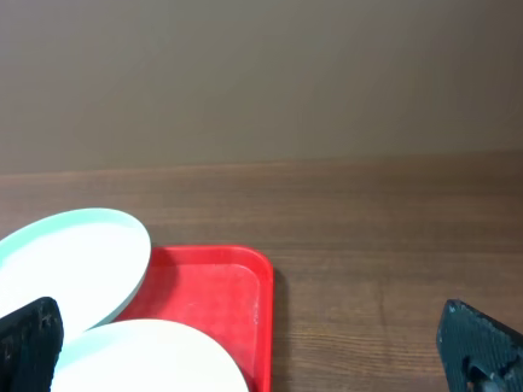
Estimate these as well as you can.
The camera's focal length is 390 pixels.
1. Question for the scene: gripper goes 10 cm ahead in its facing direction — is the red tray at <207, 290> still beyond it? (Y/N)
Y
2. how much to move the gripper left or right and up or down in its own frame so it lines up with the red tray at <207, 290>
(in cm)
4.1 cm to the left, 17.8 cm down
